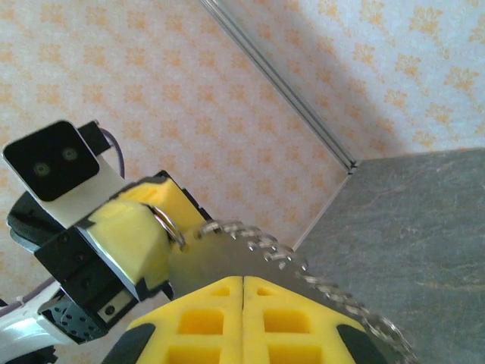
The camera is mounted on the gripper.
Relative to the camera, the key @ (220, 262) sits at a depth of 14.1 cm.
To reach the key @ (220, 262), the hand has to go left.
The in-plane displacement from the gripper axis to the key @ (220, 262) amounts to 1.2 cm left and 2.5 cm down.
